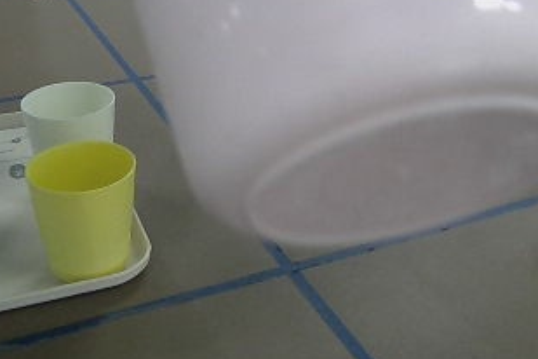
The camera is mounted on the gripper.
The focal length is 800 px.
width of the yellow cup at 79,203 in scene:
67 mm.
est. length of the yellow cup at 79,203:
97 mm.
the yellow cup at 79,203 distance from viewpoint:
536 mm.
